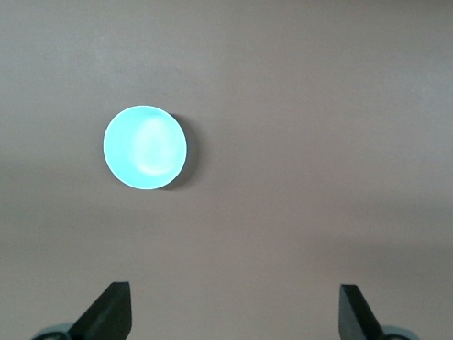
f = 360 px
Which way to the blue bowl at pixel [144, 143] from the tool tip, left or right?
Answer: Left.
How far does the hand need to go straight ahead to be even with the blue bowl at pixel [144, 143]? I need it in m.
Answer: ~0.383 m.
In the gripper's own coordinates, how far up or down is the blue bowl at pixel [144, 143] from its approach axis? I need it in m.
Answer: 0.045 m up.
